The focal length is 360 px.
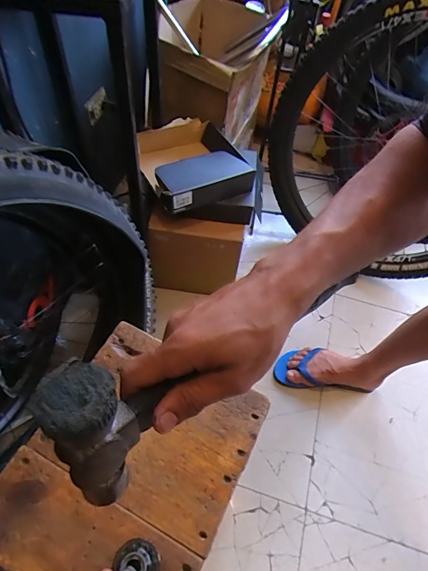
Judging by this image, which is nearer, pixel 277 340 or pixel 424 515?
pixel 277 340

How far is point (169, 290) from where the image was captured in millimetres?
1088

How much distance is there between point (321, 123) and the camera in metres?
1.43

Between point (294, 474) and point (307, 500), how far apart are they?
5.6 cm

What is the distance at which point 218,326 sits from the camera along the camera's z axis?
251mm

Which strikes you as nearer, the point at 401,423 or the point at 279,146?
the point at 401,423

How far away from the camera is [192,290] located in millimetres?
1077

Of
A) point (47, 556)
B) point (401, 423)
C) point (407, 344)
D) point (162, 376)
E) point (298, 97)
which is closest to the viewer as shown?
point (162, 376)

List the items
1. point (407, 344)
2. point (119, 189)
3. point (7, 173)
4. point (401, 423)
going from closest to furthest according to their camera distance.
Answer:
point (7, 173) < point (407, 344) < point (401, 423) < point (119, 189)

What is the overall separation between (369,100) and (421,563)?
1.37 m

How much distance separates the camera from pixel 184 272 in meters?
0.97

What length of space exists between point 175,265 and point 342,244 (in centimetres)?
69.8

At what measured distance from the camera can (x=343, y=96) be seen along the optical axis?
1.33 metres

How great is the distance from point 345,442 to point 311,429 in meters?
0.08

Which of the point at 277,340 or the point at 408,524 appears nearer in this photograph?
the point at 277,340

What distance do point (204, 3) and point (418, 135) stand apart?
4.136 ft

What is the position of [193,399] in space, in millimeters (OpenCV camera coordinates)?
(-14, 79, 252)

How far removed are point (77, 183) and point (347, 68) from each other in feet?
3.79

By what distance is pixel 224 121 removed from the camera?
103.7 cm

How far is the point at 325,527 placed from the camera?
77.0 cm

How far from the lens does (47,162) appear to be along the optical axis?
519 mm

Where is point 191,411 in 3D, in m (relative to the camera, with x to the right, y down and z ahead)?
(-0.016, 0.088, 0.254)

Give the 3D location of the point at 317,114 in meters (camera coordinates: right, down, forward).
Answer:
(0.399, -0.662, 1.408)
